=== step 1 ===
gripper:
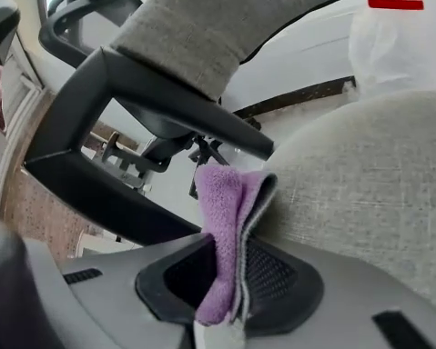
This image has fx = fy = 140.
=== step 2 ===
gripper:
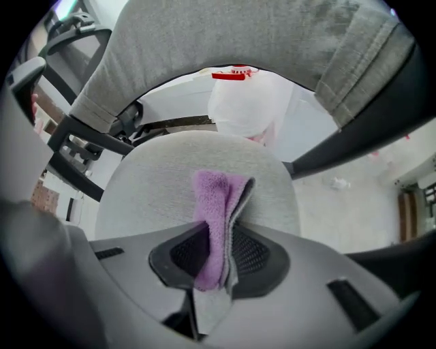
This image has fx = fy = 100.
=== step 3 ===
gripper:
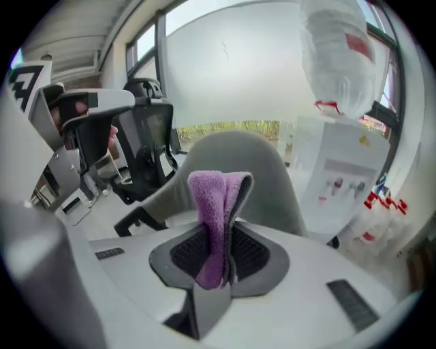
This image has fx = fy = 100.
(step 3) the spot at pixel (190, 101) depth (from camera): 101.3 cm.
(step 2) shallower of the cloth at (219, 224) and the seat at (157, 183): The cloth.
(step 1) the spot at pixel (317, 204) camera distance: 9.4 cm.
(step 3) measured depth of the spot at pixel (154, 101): 46.4 cm.
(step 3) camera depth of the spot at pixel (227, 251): 9.4 cm.
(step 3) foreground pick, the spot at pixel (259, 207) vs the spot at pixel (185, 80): The spot at pixel (259, 207).
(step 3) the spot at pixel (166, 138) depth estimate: 76.1 cm.
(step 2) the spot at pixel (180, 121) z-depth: 85.2 cm.
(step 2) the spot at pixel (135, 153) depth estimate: 21.5 cm.
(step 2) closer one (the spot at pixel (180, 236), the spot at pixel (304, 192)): The spot at pixel (180, 236).
